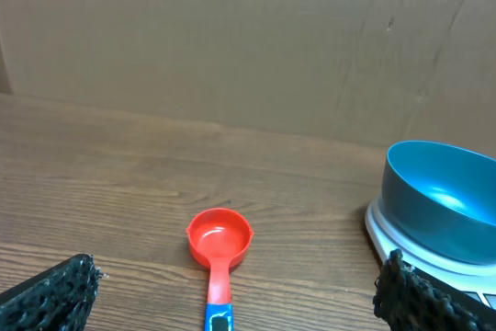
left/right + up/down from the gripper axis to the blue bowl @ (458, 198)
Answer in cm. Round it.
right 28; down 13

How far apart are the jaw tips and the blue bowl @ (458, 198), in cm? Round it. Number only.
40

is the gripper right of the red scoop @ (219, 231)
Yes.

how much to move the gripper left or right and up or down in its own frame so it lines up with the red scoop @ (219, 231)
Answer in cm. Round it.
left 2; down 13

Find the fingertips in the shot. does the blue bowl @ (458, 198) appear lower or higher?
Higher.

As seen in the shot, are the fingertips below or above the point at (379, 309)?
Above.

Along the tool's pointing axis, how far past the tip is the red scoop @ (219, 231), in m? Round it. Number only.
0.19

